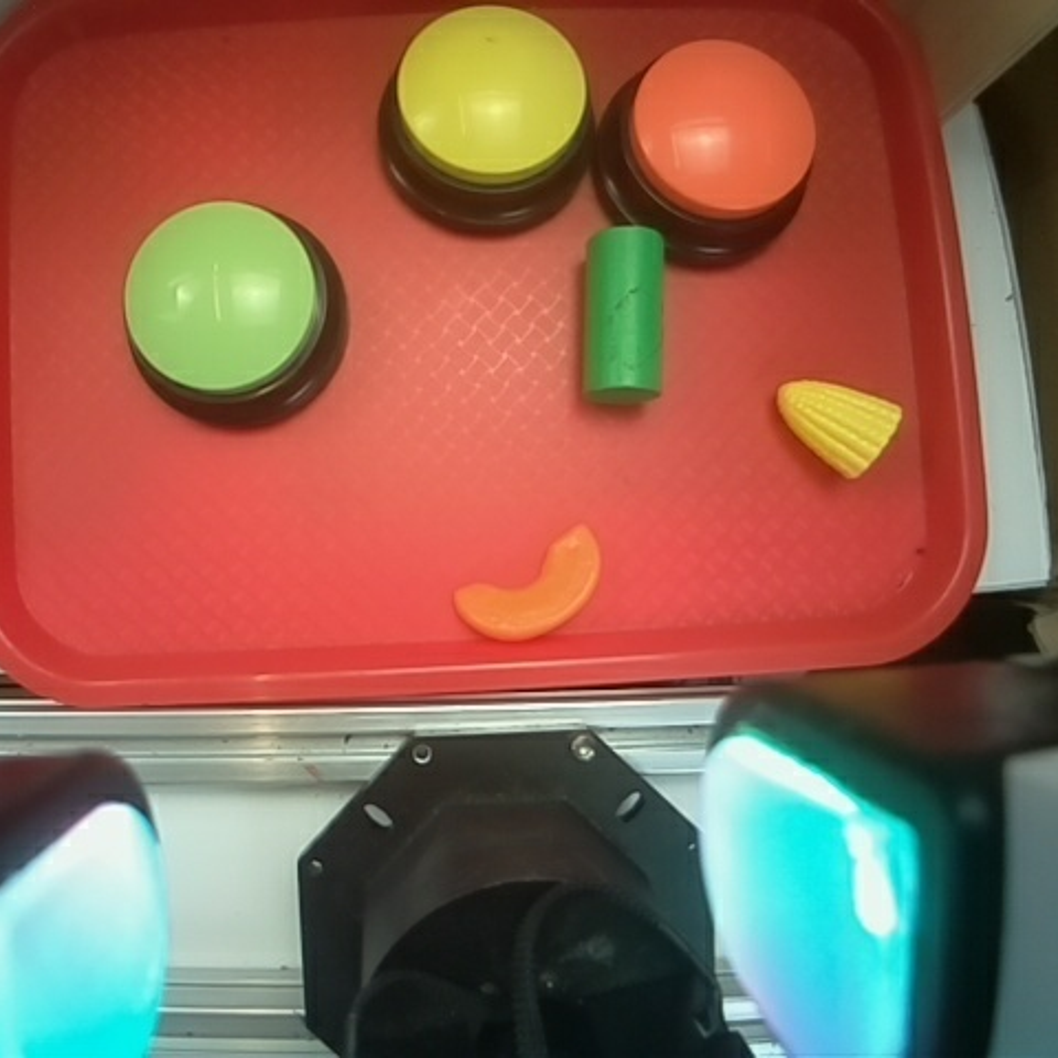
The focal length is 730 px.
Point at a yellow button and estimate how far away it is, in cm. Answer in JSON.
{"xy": [492, 100], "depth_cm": 26.3}
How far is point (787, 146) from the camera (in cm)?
25.9
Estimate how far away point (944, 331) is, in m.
0.28
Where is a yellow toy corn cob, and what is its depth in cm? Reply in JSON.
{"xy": [840, 426], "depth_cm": 27.2}
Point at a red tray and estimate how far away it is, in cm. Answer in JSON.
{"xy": [391, 463], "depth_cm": 29.1}
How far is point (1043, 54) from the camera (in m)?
0.27
